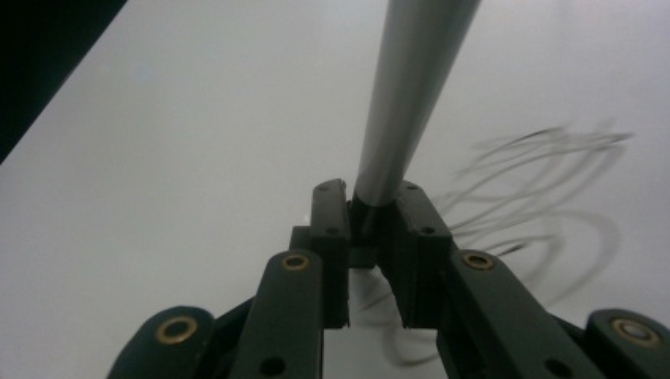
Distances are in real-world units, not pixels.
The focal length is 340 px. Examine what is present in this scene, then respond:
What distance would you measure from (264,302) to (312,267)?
0.044ft

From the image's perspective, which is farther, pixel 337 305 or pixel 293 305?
pixel 337 305

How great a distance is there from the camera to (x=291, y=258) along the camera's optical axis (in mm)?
74

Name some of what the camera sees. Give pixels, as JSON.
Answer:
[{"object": "grey marker", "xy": [410, 87]}]

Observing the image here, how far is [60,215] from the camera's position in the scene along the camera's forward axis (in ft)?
0.67

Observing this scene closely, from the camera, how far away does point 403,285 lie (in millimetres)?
83

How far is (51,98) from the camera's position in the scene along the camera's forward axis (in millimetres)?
281

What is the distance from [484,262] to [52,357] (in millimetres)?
193

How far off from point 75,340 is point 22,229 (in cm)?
10.2

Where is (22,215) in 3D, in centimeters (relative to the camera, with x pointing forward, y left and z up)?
(22.0, 20.1, -1.7)

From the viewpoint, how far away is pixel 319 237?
0.08m

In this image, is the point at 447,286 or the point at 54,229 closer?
the point at 447,286

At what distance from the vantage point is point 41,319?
0.561ft

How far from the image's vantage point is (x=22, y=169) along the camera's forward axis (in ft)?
0.81

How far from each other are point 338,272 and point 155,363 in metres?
0.04

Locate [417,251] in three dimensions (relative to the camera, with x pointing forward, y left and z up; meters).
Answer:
(0.077, -0.019, -0.014)

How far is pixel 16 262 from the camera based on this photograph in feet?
0.66

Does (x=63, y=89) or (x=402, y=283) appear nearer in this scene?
(x=402, y=283)
